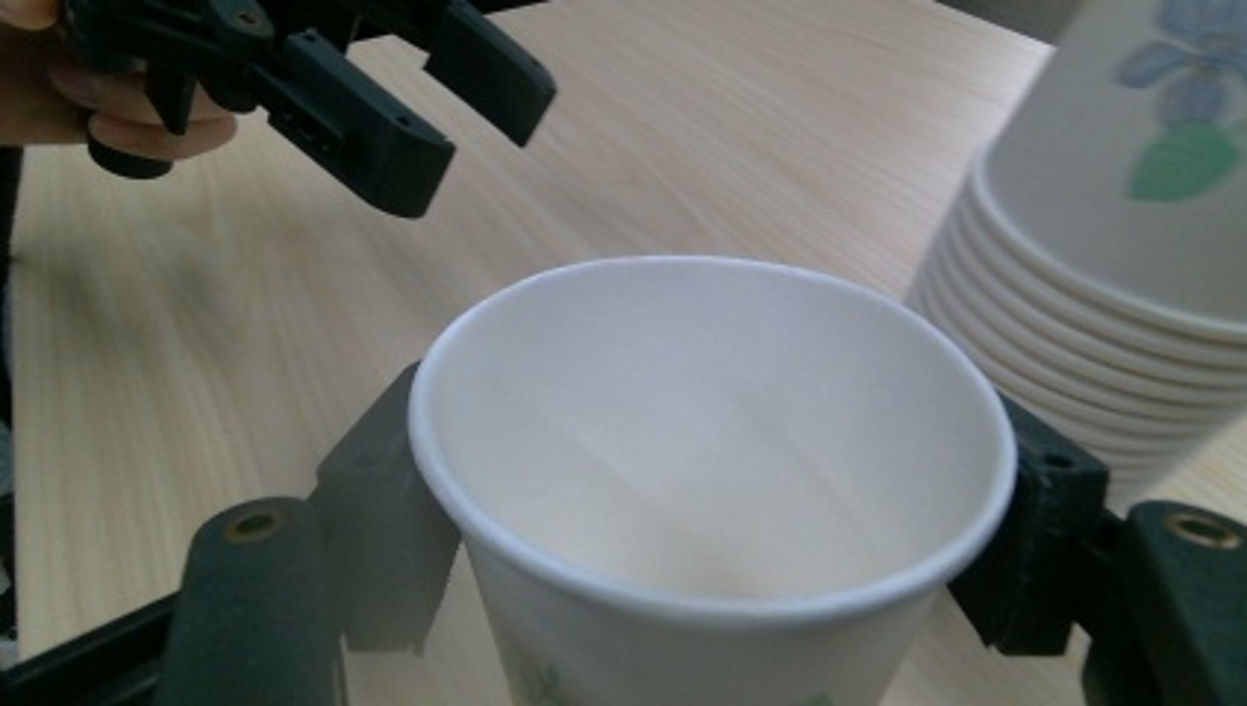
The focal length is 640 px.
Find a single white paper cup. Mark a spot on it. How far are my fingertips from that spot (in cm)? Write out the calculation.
Where the fingertips would meet: at (673, 389), depth ≈ 11.2 cm
Single white paper cup: at (713, 486), depth ≈ 9.7 cm
Ahead = object depth - fingertip depth = 9.7 - 11.2 = -1.5 cm
Right of the fingertips ≈ 0.5 cm
Down from the fingertips ≈ 1.4 cm
Total distance = sqrt(ahead^2 + right^2 + down^2) = sqrt((-1.5)^2 + 0.5^2 + 1.4^2) = 2.1 cm
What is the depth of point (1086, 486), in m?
0.07
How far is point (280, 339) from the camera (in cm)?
24.0
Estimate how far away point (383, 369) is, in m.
0.23
